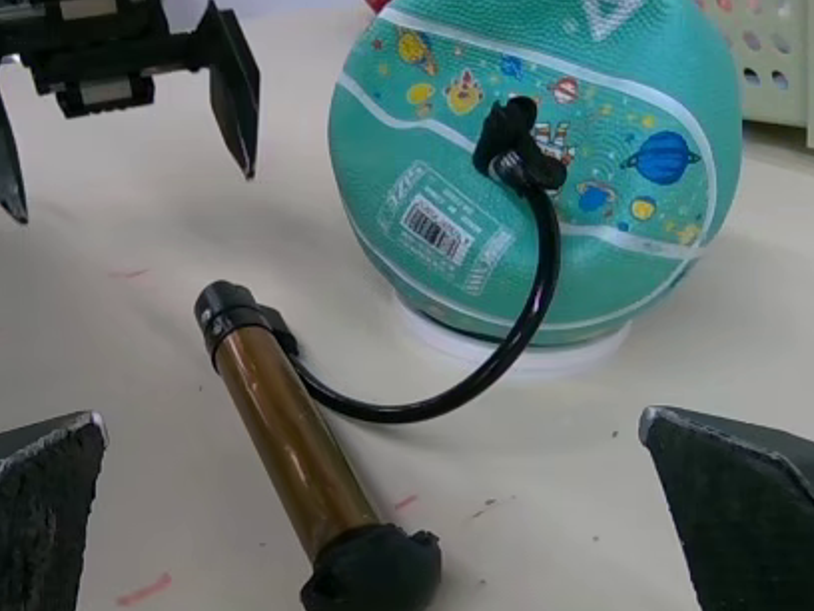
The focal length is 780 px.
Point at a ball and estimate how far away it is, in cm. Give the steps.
Location: (593, 32)
Opposite edges: (330, 146), (741, 146)
Size in pixels = 741 − 330 = 411 px
Actual size ≈ 16.7 cm
Depth = focal length × actual size ÷ size in pixels = 780 × 16.7 ÷ 411 = 31.7 cm
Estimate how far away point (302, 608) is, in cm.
25.2
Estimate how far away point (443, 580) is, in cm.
25.8
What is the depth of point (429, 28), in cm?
34.2
